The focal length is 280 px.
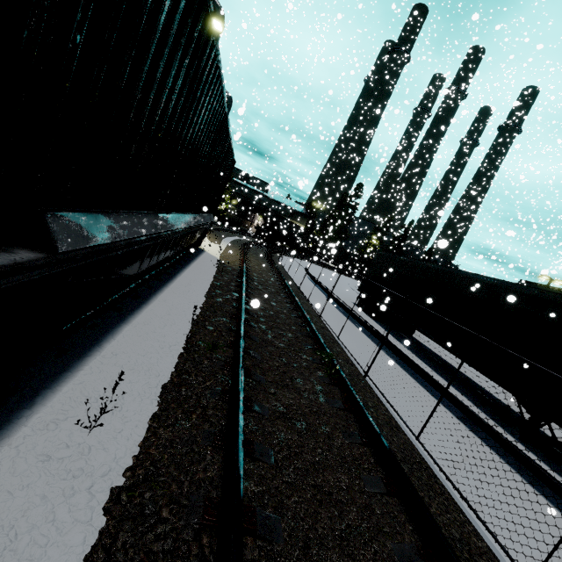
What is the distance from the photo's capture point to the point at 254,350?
524cm

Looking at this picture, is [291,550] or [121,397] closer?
[291,550]

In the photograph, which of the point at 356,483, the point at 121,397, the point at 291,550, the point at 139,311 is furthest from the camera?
the point at 139,311

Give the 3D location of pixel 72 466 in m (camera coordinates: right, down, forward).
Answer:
(-1.55, 1.38, 2.08)

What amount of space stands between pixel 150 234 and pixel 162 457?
2543 millimetres

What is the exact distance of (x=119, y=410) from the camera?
274 cm

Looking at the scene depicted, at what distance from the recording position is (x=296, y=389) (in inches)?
180

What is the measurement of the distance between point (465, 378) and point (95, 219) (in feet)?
43.1

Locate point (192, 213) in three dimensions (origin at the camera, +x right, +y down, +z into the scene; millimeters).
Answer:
(-2173, -1654, 6918)

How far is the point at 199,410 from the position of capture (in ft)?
10.5

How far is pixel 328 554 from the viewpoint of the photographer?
7.52ft

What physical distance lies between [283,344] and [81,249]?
183 inches

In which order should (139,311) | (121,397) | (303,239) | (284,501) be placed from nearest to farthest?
(284,501), (121,397), (139,311), (303,239)

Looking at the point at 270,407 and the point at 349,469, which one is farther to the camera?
the point at 270,407

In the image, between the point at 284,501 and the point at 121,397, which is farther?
the point at 121,397

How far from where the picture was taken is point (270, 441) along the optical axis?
3213 millimetres

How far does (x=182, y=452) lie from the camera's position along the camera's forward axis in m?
2.60

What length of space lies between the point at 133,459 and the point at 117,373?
1.05 metres

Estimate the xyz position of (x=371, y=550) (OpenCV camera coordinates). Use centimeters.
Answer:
(81, 239, 249)

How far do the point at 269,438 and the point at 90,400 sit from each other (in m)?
1.89

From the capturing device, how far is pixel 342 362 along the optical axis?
684 cm

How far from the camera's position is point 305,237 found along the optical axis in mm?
47344

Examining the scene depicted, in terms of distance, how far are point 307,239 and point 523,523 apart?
44.9 metres
